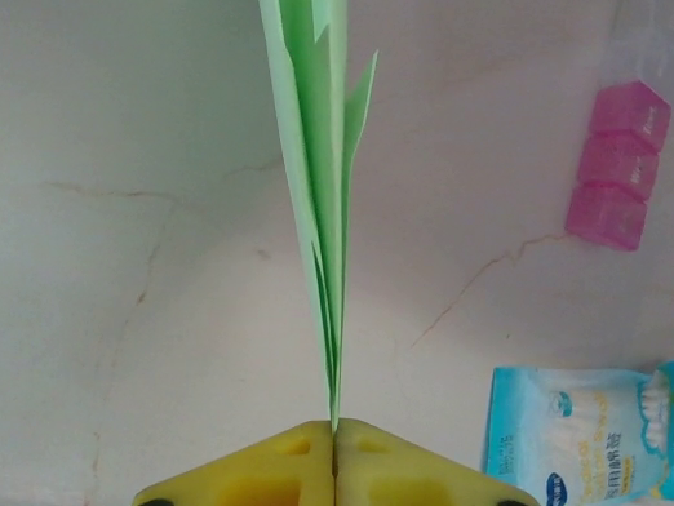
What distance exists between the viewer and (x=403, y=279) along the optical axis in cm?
22.6

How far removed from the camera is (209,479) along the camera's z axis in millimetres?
68

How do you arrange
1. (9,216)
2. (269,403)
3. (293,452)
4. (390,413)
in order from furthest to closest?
(390,413) → (269,403) → (9,216) → (293,452)

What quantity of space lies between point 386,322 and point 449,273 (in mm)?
41

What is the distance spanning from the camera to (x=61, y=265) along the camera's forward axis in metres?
0.155

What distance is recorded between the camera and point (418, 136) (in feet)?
0.736

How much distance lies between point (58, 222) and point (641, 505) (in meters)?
0.407

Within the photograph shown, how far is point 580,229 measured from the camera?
27.9 centimetres

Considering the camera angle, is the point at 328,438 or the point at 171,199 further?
the point at 171,199

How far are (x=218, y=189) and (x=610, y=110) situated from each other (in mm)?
223

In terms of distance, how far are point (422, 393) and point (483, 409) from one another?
45 mm

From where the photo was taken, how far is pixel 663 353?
350 millimetres

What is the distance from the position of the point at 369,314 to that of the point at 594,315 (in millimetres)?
165

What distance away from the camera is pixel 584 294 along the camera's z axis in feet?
0.976

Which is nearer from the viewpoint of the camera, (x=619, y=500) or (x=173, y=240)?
(x=173, y=240)

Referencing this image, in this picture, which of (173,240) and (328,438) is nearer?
(328,438)

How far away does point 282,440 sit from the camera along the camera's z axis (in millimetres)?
81

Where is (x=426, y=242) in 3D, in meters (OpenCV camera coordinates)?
(0.041, -0.005, 0.231)

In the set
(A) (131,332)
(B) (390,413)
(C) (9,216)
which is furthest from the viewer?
(B) (390,413)

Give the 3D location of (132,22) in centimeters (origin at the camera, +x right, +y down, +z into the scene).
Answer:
(-6.5, -7.3, 16.1)

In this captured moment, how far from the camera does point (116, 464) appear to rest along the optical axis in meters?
0.168

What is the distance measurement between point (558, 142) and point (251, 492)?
0.848 ft

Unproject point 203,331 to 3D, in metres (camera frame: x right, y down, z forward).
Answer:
(-0.048, 0.028, 0.181)
